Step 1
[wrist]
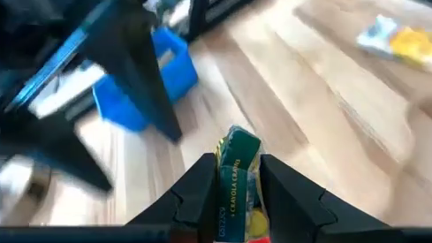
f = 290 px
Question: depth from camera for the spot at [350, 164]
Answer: The spot at [350, 164] sits about 241 mm away.

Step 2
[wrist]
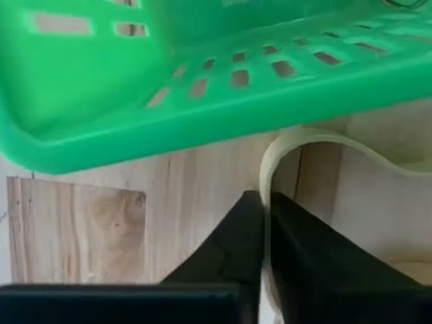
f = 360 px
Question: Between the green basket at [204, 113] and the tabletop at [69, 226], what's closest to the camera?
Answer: The green basket is nearer.

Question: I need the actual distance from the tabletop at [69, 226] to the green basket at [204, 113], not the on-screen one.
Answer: Just about 85 mm.

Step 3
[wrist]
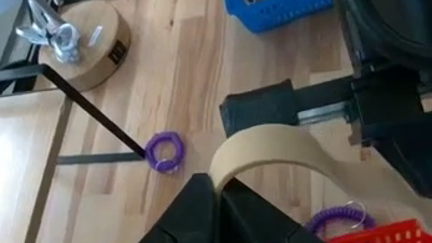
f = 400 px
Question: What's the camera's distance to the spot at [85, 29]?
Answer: It's roughly 559 mm from the lens.

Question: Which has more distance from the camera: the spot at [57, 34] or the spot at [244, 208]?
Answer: The spot at [57, 34] is deeper.

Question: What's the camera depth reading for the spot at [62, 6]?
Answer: Around 658 mm.

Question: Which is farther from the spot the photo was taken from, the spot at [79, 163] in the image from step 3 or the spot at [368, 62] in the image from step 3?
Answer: The spot at [79, 163] in the image from step 3 is the farther one.

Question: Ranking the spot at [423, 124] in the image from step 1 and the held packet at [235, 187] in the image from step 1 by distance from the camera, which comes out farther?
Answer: The spot at [423, 124] in the image from step 1, I'd say.

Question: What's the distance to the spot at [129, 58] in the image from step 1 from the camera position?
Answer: Close to 149 mm.

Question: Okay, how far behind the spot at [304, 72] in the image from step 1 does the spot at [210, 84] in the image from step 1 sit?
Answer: The spot at [210, 84] in the image from step 1 is 79 mm farther back.

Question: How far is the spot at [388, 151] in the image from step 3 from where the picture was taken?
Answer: It's roughly 178 mm from the lens.

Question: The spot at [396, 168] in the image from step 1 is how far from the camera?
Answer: I'd say 220 mm.

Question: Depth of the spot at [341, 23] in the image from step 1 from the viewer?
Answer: Approximately 350 mm.

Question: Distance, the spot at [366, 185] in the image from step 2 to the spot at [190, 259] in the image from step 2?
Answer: Estimated: 55 mm.

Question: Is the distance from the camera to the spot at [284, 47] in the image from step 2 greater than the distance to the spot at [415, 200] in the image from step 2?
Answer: nope

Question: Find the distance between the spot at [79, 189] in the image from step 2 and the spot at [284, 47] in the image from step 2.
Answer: About 69 mm.

